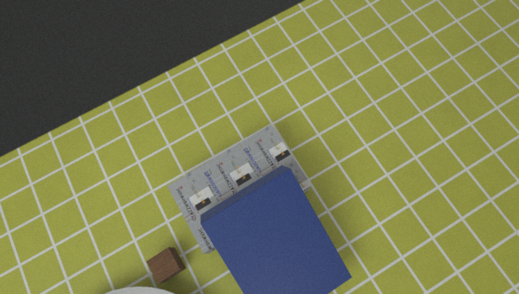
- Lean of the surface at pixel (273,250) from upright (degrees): 67 deg
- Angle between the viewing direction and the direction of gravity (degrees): 18 deg
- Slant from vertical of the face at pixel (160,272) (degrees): 90 deg
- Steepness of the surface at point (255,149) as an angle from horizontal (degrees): 0 deg
